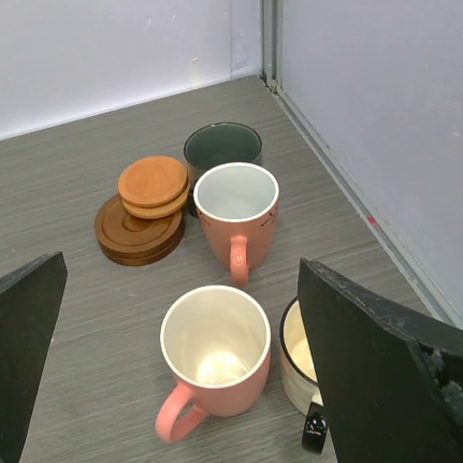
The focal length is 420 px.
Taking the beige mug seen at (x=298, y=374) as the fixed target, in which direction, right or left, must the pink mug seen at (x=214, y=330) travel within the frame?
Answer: right
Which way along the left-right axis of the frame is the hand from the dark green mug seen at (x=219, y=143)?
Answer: left
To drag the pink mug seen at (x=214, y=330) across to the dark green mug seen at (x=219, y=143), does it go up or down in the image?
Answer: up
